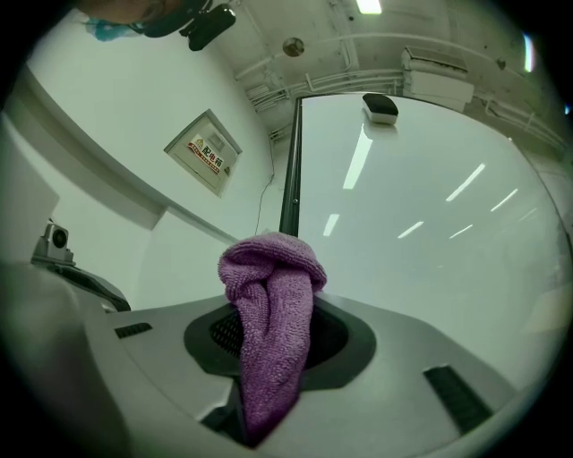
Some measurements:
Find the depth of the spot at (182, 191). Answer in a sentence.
That's 61.4 centimeters.
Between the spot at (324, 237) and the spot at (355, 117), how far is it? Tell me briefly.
Best guess: 27.8 centimeters.
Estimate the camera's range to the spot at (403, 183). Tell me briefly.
About 12.8 centimeters from the camera.
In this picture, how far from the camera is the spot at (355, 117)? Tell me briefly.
About 21.9 centimeters from the camera.
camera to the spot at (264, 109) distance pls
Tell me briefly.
139.1 centimeters or so.
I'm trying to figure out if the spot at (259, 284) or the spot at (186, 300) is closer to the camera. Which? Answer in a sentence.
It's the spot at (259, 284).
